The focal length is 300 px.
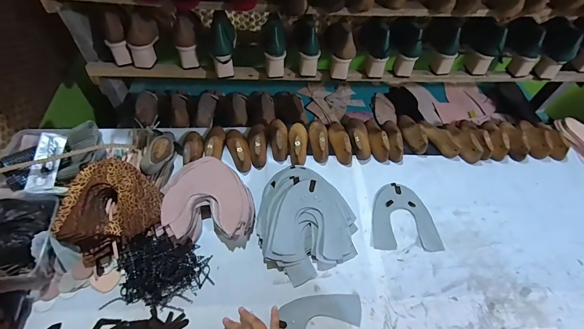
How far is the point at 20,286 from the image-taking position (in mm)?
575

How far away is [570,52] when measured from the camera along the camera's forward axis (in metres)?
0.852

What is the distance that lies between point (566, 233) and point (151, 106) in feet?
3.881

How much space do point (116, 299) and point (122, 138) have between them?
1.385 ft

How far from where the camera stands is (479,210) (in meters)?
0.751

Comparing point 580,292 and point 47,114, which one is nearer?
point 580,292

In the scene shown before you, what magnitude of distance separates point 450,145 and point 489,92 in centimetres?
59.0

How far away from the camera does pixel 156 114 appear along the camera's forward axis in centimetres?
97.9

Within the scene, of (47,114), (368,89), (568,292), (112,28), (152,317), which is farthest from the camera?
(368,89)

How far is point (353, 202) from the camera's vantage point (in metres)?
0.734

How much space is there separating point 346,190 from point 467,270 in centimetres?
31.1

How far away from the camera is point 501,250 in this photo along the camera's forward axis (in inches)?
27.05

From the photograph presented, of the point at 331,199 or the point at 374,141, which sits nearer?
the point at 331,199

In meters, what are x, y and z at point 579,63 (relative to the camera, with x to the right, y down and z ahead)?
(0.872, -0.306, 0.916)

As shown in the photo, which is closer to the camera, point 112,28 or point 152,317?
point 152,317

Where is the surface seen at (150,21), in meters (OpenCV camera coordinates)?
(-0.373, -0.376, 0.796)

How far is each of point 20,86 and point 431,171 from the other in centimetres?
111.5

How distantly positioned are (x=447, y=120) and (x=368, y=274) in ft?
2.471

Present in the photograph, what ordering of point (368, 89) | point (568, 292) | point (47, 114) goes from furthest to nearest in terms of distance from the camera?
1. point (368, 89)
2. point (47, 114)
3. point (568, 292)

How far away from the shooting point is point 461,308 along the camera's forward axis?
0.609m

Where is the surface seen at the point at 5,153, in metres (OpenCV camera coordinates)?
(-0.694, -0.027, 0.731)

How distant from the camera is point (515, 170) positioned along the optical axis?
0.825 meters

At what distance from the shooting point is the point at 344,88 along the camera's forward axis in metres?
1.191
